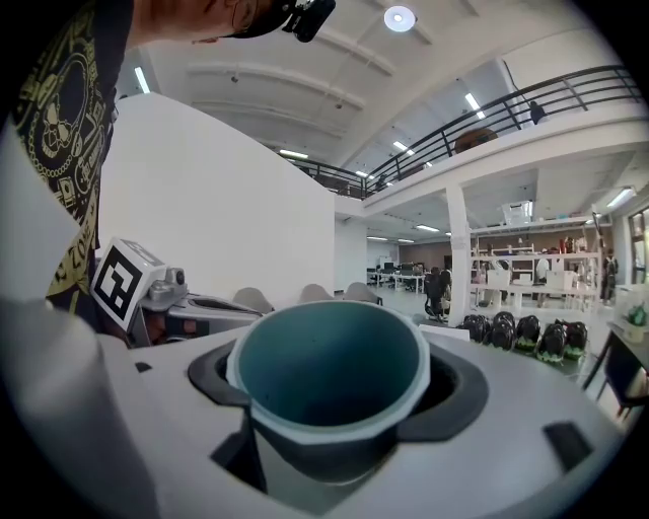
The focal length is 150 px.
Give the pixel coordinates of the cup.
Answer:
[330,390]

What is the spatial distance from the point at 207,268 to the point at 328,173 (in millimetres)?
3820

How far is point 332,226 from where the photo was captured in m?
2.03

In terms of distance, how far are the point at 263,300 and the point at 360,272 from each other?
4554 mm

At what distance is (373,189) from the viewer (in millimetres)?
4384

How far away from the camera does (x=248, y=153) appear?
1517 mm

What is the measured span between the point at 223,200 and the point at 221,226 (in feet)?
0.96

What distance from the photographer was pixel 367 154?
20.090ft

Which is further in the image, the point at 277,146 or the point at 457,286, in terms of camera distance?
the point at 277,146

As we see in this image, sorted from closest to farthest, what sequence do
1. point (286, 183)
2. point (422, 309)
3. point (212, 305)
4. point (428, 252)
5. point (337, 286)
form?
point (212, 305) → point (286, 183) → point (422, 309) → point (337, 286) → point (428, 252)

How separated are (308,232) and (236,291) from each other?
107.4 cm

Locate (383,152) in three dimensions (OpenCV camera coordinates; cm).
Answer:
(253.1, -466.7, 583.3)

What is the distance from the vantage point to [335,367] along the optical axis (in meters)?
0.09

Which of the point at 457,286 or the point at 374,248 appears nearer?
the point at 457,286

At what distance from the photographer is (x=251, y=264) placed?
1.56 m

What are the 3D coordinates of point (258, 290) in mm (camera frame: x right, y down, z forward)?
(-761, 370, 1583)

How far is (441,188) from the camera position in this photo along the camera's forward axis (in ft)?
7.01

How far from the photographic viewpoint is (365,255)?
5789mm
